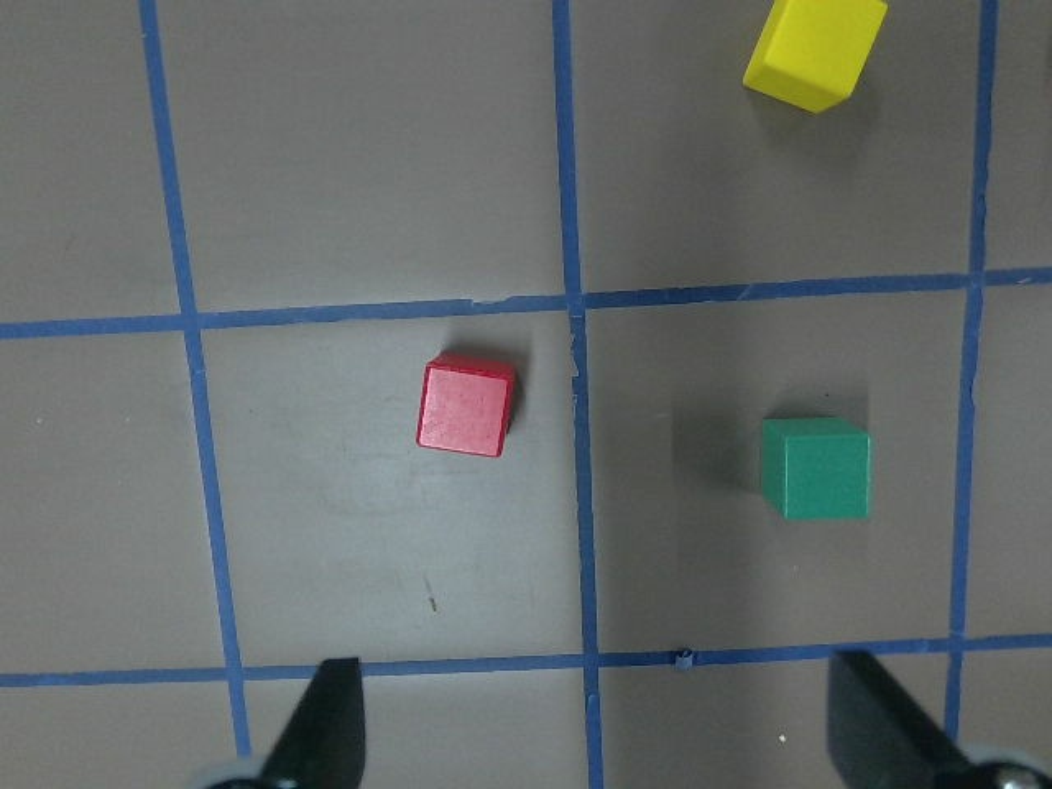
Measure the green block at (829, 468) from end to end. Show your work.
True size: about 5.9 cm
Endpoints: (763, 468), (870, 468)
Size in pixels = 870 - 763 = 107 px
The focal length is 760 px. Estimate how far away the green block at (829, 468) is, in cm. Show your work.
Distance from the camera = focal length * true size / size in pixels = 760 * 5.9 / 107 = 41.9 cm
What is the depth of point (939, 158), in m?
0.44
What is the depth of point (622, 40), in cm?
43.5
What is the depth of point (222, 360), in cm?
47.3
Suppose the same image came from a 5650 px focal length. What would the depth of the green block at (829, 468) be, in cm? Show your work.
Distance from the camera = focal length * true size / size in pixels = 5650 * 5.9 / 107 = 311.5 cm
